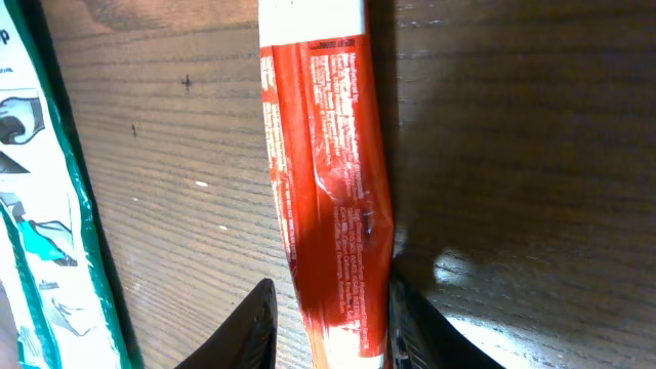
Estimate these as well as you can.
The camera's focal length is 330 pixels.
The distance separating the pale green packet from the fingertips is 6.5 inches.
